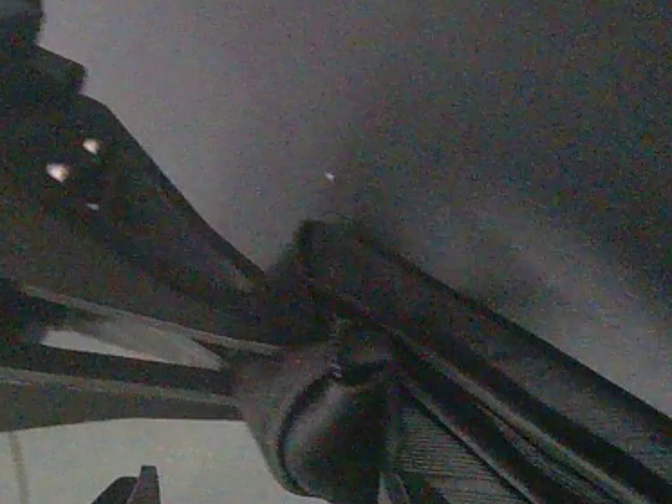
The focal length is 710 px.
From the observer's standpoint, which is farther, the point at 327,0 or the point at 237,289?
the point at 327,0

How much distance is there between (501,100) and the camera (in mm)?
145

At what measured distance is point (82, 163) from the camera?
15.2 centimetres

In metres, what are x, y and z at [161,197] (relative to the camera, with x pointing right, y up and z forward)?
(-0.040, 0.013, 0.160)

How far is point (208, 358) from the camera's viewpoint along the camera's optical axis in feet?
0.544

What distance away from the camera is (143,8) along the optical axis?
240 millimetres

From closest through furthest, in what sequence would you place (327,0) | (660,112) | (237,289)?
(660,112)
(237,289)
(327,0)

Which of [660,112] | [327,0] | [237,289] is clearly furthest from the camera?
[327,0]

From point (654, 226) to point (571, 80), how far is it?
3.1cm

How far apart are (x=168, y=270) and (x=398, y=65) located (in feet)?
0.228

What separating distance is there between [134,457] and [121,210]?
118 millimetres

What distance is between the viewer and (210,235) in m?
0.162

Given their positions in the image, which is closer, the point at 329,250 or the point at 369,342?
the point at 369,342

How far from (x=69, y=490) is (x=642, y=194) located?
9.85 inches

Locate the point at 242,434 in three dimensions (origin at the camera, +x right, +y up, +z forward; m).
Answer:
(-0.027, -0.053, 0.201)

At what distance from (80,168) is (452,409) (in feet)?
0.310

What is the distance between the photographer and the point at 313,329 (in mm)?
157

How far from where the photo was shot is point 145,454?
240 millimetres

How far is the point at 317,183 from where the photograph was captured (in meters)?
0.181

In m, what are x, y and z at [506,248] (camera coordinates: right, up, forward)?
(0.033, 0.001, 0.144)

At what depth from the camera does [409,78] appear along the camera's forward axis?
161 mm

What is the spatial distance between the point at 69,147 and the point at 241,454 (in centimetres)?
10.2
